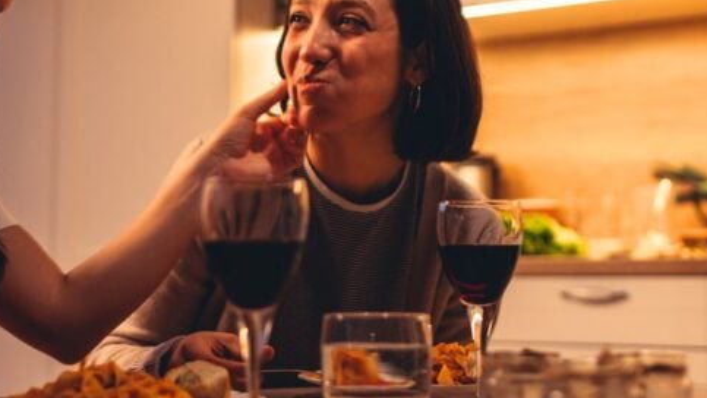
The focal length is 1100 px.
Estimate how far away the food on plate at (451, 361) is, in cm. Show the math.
Edge pixels: (431, 364), (475, 364)
Actual size ≈ 4.3 cm
Size in the image = 475 - 431 = 44 px
Depth = focal length * actual size / size in the image = 1100 * 4.3 / 44 = 107.5 cm
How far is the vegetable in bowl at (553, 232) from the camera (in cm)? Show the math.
Edge pixels: (522, 242), (585, 242)
Actual size ≈ 15.6 cm
Size in the image = 585 - 522 = 63 px
Depth = focal length * actual size / size in the image = 1100 * 15.6 / 63 = 272.4 cm
